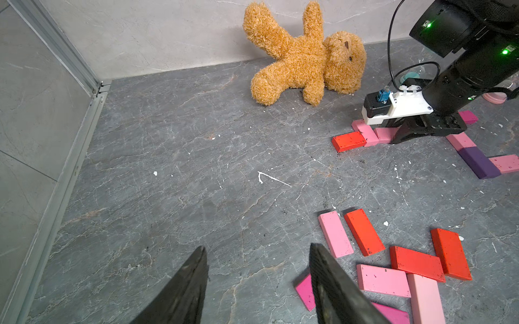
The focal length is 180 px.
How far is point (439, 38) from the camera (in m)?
0.240
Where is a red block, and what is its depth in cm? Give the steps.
Position in the image: (411, 261)
Endpoints: (415, 273), (420, 252)
Apparent size = √((420 - 415)² + (273 - 252)²) = 22 px
Physical size ≈ 2.9 cm
Distance = focal length · physical size / apparent size = 180 · 2.9 / 22 = 23.7 cm
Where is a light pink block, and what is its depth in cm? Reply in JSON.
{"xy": [382, 280], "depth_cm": 23.8}
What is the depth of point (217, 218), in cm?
30.0
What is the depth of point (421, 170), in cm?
33.9
